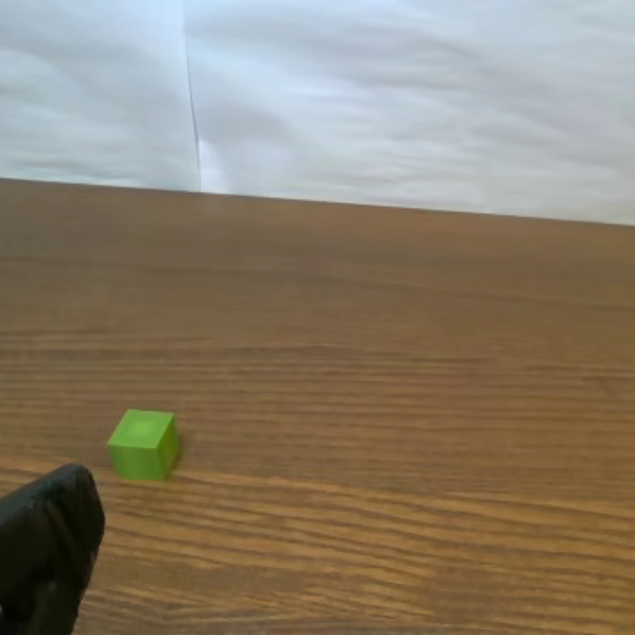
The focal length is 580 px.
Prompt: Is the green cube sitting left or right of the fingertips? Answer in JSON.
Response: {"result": "left"}

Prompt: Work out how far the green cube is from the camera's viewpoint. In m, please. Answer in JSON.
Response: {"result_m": 0.301}

